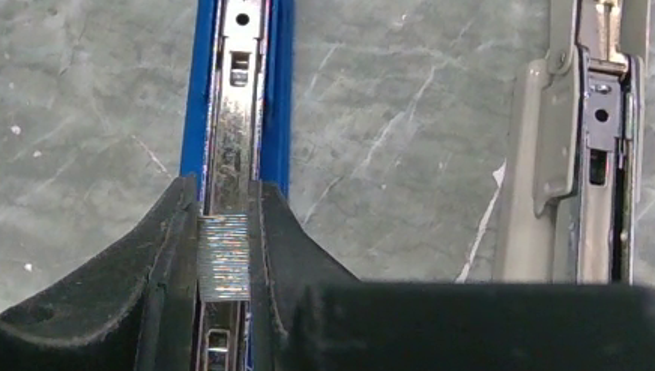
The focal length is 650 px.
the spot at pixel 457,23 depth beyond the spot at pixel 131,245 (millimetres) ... 123
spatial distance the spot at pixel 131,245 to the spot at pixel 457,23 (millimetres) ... 158
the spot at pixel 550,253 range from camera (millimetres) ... 205
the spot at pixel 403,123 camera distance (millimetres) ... 217
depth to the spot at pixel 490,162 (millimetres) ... 218
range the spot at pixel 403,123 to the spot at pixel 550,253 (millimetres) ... 58
